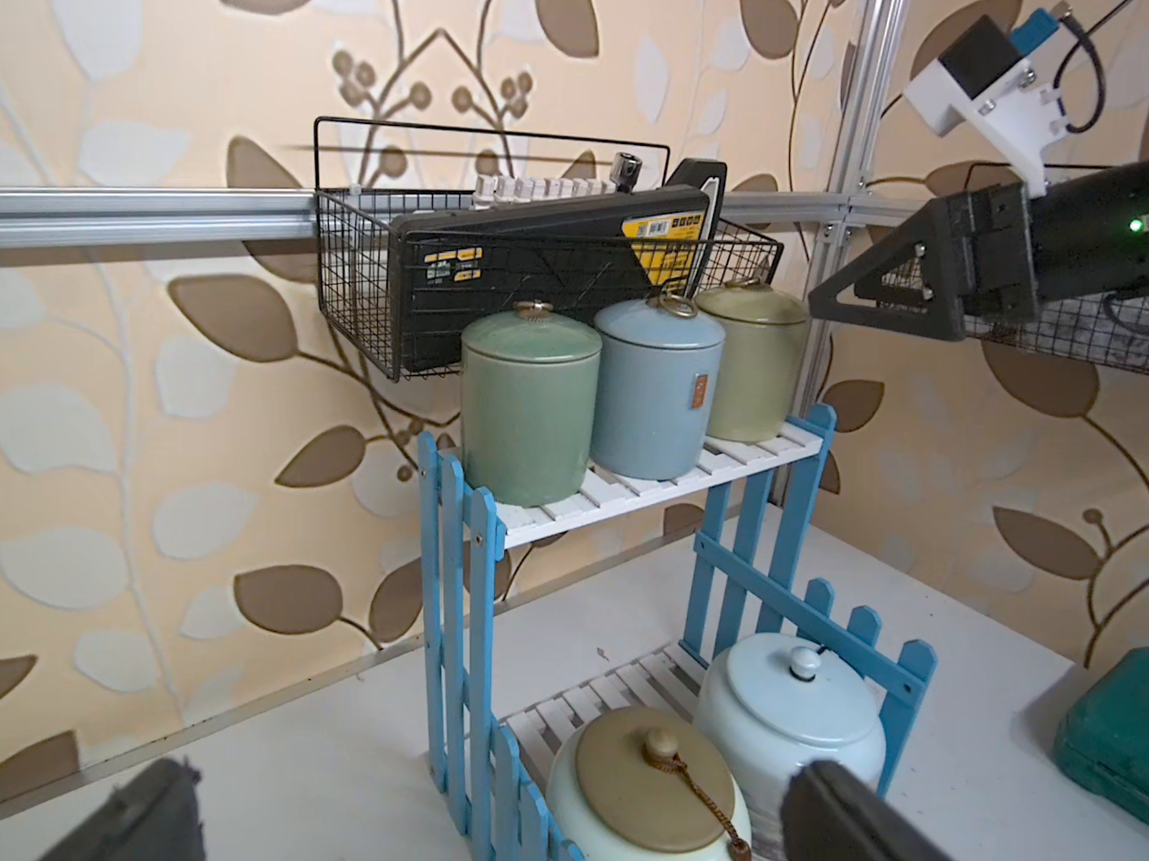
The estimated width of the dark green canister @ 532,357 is 2.9 inches.
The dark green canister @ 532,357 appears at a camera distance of 12.4 inches.
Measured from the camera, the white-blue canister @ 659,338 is 13.9 inches away.
